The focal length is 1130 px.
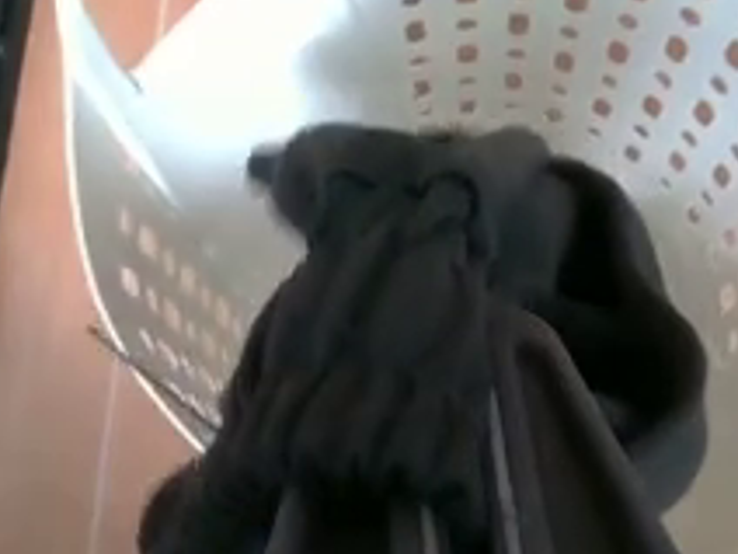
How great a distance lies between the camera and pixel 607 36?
0.726m

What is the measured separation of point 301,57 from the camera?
0.714 meters

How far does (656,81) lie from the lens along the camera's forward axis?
0.735 metres

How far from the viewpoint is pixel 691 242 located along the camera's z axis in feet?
2.673

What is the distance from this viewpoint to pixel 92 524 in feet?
2.778

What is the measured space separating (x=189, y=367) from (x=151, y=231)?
7.7 centimetres

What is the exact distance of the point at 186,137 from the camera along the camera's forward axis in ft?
2.168

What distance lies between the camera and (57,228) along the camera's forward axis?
0.927m

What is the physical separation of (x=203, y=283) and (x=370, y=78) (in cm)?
18.5

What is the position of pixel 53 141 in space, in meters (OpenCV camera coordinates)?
(-0.259, -0.111, 0.952)

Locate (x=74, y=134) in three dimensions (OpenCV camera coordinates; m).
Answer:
(-0.141, -0.068, 0.558)

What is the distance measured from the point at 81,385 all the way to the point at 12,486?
0.093 m

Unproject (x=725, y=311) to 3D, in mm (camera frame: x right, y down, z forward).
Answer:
(244, 24, 785)

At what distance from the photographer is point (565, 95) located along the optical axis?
0.797 m

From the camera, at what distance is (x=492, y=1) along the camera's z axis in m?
0.719
